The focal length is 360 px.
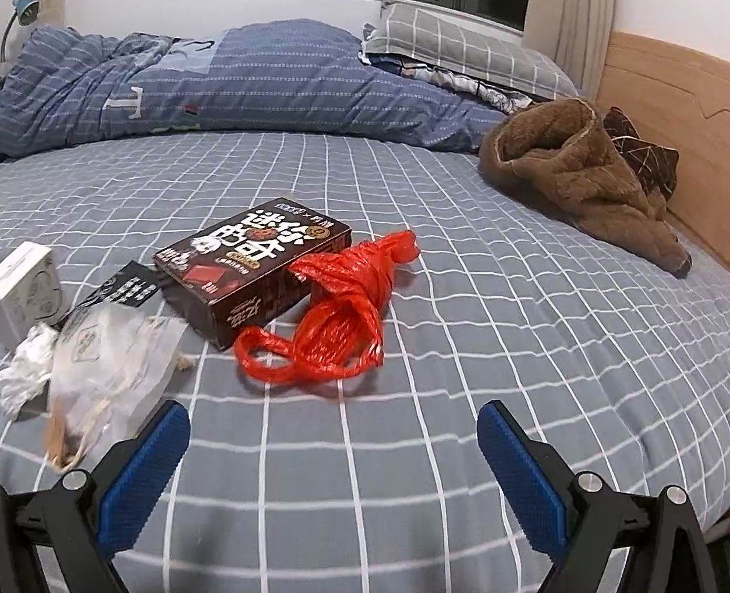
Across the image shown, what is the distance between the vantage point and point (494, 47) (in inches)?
32.09

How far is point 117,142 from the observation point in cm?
71.5

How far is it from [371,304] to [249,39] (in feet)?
2.86

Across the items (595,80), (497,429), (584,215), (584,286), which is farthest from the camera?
(595,80)

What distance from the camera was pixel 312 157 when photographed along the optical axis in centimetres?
67.1

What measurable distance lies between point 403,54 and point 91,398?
0.98 metres

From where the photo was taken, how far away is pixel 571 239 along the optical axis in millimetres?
507

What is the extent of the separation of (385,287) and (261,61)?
2.448ft

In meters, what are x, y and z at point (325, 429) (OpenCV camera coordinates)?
(-0.023, 0.080, 0.204)

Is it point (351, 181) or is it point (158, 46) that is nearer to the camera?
point (351, 181)

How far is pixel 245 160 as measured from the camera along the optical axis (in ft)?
2.04

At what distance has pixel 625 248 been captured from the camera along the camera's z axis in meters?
0.52

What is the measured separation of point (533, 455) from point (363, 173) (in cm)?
60.9

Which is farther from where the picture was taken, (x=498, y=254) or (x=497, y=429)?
(x=498, y=254)

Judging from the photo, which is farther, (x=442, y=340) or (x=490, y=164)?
(x=490, y=164)

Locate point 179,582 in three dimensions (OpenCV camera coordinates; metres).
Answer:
(-0.087, 0.139, 0.114)

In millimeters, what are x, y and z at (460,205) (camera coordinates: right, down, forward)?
(154, -144, 546)

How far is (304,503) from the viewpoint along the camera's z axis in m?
0.16

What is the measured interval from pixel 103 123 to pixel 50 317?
2.611 feet

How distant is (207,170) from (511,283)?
1.693 ft

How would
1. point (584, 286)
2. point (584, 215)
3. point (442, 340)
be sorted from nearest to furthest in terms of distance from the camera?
1. point (442, 340)
2. point (584, 286)
3. point (584, 215)

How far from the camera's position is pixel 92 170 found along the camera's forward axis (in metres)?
0.55

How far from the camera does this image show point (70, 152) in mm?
651
